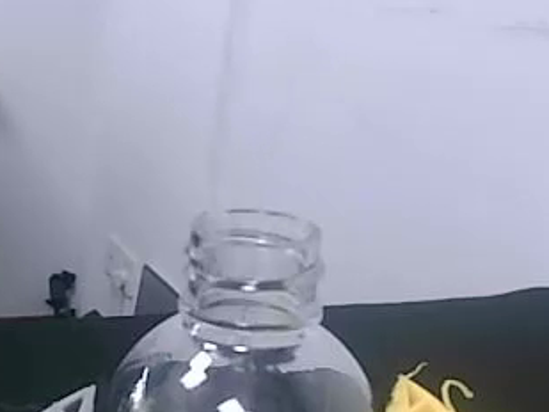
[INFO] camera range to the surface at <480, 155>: 0.862 metres
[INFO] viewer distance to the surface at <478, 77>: 0.863 metres
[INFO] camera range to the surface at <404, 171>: 0.947 metres
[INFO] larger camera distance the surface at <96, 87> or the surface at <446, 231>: The surface at <96, 87>
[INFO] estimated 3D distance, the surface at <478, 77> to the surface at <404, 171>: 0.139 metres
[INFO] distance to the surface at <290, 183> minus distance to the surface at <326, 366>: 0.999 metres
